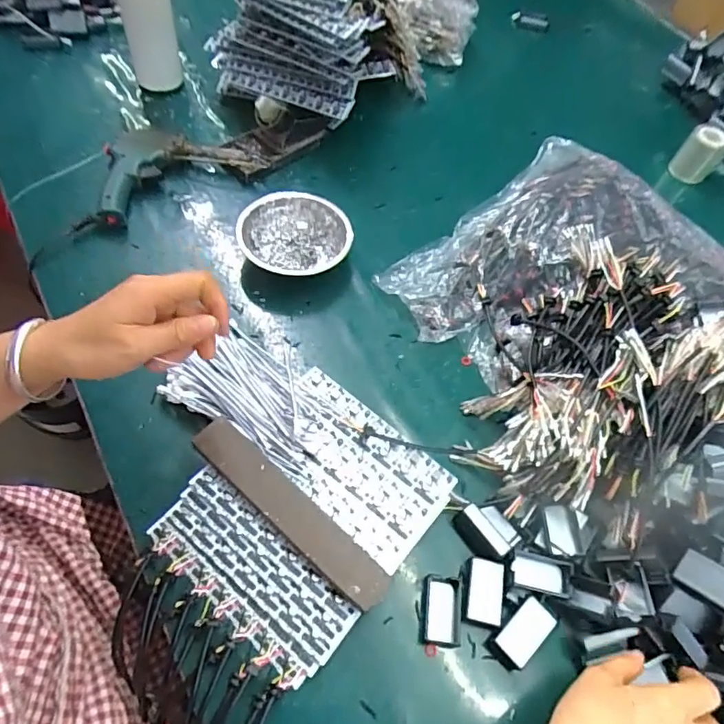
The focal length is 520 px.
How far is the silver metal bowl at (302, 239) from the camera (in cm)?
61.5
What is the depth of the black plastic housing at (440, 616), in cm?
44.8
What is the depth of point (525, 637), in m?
0.422
